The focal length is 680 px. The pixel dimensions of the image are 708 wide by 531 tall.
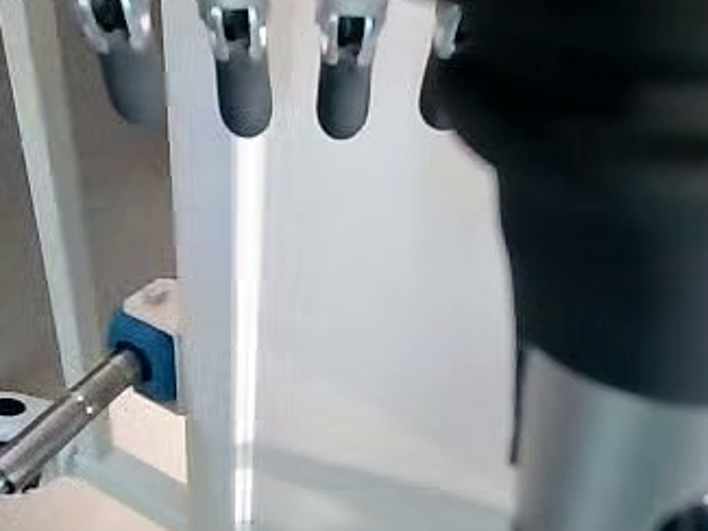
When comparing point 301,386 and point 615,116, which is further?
point 301,386

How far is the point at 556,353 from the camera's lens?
73mm

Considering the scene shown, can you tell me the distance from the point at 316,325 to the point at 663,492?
21.2cm

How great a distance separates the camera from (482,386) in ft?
0.813

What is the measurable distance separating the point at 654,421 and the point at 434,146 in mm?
168

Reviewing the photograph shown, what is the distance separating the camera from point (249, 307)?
0.290 meters

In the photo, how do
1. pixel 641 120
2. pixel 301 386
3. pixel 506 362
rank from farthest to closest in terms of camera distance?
pixel 301 386, pixel 506 362, pixel 641 120

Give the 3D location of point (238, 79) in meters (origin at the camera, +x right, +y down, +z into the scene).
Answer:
(-0.031, -0.048, 0.185)

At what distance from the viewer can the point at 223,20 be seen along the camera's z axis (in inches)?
6.64

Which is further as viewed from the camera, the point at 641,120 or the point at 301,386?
the point at 301,386

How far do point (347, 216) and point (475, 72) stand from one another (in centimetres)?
18.5

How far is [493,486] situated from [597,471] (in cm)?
19.7

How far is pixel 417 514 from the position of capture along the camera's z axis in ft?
0.932

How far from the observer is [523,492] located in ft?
0.278

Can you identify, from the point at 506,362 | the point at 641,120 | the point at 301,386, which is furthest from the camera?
the point at 301,386

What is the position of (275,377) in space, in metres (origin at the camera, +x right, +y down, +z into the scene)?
(-0.035, 0.051, 0.302)

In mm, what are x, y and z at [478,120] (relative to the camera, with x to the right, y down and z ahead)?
(12, -14, 69)

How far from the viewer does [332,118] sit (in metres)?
0.193

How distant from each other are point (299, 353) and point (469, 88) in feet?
0.752

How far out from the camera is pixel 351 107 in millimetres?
191

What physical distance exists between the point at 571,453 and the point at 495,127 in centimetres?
3.7

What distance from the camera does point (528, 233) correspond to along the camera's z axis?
68 mm

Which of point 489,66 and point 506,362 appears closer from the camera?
point 489,66
